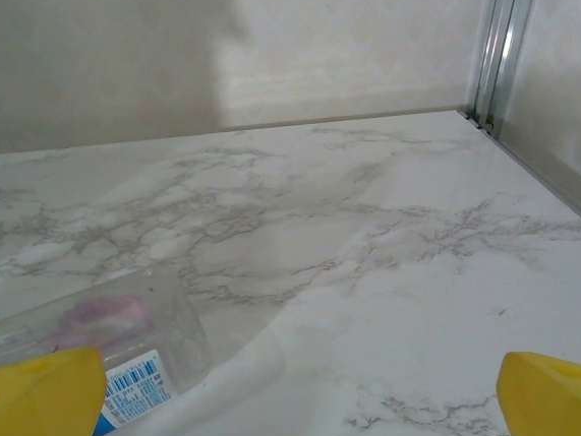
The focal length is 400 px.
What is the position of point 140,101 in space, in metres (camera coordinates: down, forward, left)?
(-0.134, 0.460, 0.171)

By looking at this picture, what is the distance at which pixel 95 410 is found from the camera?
0.09 metres

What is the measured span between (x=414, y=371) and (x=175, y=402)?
0.391 feet

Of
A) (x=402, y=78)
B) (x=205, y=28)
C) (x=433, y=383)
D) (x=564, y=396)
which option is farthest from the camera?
(x=402, y=78)

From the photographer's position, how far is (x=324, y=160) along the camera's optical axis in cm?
38.7

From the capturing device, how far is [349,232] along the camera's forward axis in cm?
29.4

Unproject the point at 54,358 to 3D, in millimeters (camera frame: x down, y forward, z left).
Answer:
(30, 85, 50)

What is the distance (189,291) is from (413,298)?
139mm

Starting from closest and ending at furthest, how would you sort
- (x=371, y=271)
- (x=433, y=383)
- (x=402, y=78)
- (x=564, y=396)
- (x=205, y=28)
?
1. (x=564, y=396)
2. (x=433, y=383)
3. (x=371, y=271)
4. (x=205, y=28)
5. (x=402, y=78)

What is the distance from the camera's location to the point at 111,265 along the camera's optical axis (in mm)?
281

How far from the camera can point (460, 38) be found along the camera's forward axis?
0.46 m

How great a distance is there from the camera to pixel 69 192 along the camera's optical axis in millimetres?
365

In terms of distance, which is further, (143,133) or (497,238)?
(143,133)

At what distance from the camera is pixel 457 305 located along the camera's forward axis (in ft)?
0.76

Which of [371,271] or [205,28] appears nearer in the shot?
[371,271]

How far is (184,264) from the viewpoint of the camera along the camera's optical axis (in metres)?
0.28

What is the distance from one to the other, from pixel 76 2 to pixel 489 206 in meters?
0.43

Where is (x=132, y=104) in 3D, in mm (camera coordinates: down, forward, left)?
(-131, 462, 181)

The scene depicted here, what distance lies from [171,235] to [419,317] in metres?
0.19

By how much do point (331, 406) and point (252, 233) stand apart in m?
0.14

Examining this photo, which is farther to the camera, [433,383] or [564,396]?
[433,383]

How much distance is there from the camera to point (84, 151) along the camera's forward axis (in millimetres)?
433

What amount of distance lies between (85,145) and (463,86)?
45.2cm
